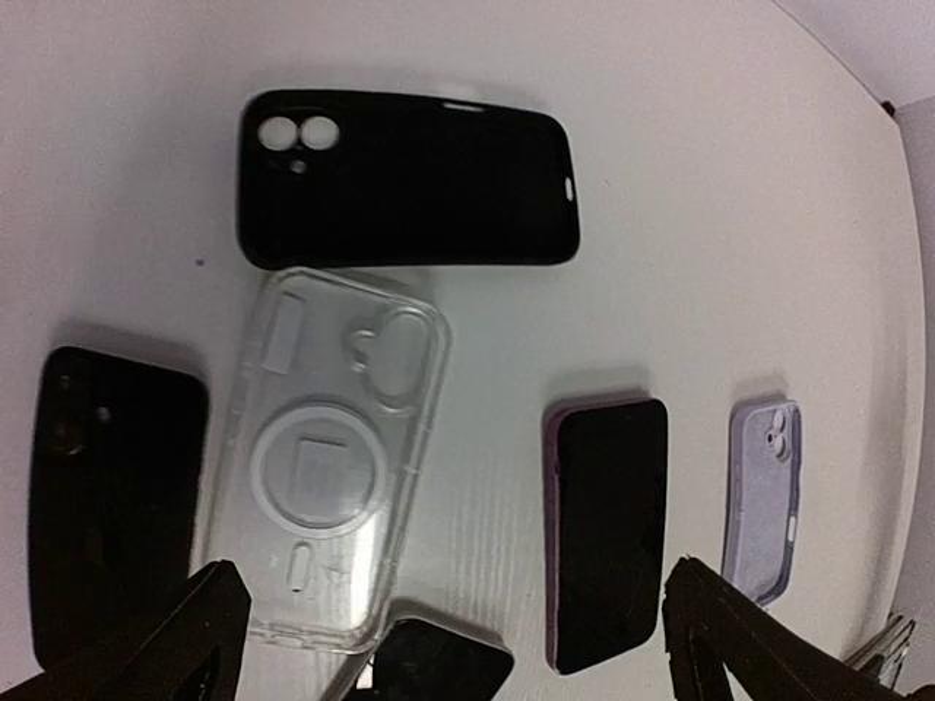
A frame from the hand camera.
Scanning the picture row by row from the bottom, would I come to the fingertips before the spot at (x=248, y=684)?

no

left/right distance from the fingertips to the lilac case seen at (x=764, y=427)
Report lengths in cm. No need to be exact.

21 centimeters to the right

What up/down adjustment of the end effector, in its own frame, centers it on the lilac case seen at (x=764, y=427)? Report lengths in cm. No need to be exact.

9 centimeters down

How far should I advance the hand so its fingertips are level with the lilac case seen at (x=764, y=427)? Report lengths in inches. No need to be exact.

7 inches

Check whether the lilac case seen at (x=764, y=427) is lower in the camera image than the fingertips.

no

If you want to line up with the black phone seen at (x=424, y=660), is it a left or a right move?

left

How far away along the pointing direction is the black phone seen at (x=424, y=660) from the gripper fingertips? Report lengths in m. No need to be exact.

0.05 meters

